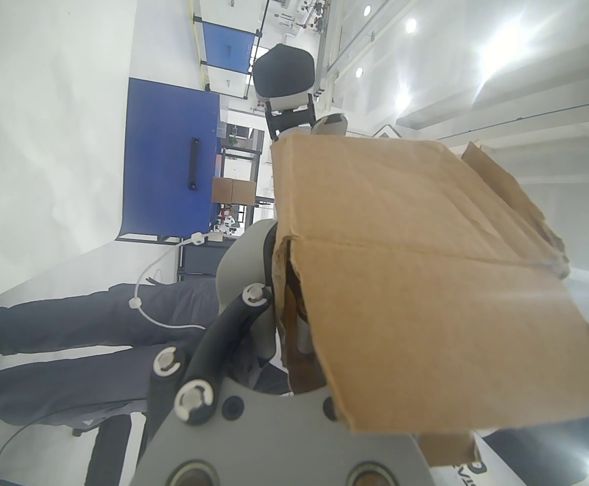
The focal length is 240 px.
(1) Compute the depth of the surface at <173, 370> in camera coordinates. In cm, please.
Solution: 6.9 cm
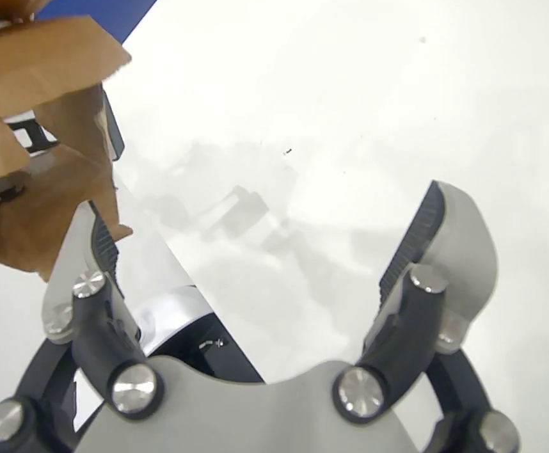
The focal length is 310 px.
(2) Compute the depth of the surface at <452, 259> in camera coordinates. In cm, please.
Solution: 8.8 cm
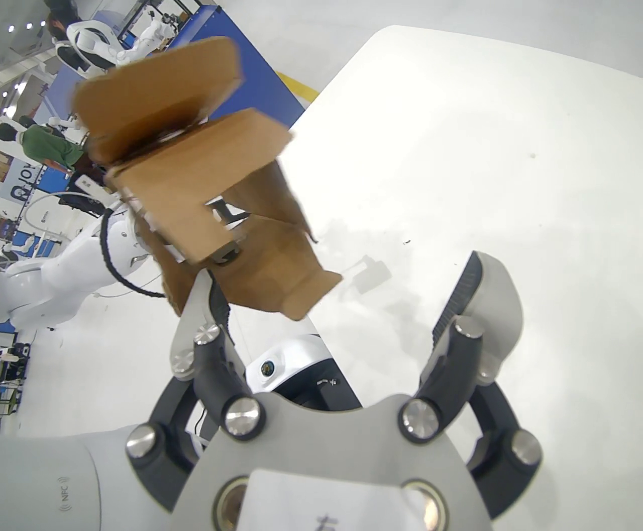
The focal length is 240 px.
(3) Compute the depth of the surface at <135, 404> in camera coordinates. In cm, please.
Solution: 171.5 cm
